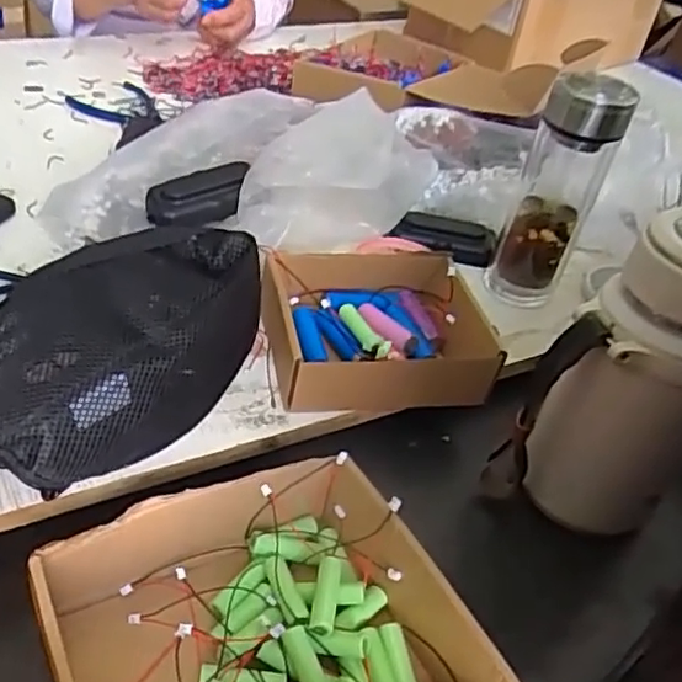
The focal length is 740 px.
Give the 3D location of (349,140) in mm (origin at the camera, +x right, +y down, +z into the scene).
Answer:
(5, -182, 704)

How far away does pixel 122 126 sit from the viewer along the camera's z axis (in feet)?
2.868

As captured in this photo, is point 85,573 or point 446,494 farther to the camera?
point 446,494

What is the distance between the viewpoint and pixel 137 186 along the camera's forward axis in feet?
2.257

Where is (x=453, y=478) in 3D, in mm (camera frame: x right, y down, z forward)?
(86, 108, 583)

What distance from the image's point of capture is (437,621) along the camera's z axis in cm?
41.5

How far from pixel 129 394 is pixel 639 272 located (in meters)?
0.309

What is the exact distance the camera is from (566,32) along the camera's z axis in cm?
113.0

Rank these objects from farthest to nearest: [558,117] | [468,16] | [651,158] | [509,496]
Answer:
[468,16], [651,158], [558,117], [509,496]

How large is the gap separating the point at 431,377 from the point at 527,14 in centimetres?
73.7

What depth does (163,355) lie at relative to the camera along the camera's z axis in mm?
465

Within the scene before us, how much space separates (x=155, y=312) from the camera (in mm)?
484

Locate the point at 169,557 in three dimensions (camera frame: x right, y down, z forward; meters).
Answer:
(-0.107, 0.135, 0.444)

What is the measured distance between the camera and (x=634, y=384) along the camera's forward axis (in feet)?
1.509

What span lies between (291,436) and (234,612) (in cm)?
14.3

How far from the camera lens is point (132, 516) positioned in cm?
41.4

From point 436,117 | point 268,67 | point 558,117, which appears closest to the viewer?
point 558,117

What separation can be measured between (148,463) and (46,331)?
110mm

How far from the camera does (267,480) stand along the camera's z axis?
1.496 ft

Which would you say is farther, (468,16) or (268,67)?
(468,16)

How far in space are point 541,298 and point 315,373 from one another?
11.20 inches

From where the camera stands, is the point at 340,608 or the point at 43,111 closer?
the point at 340,608

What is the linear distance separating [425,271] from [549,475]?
0.203 meters
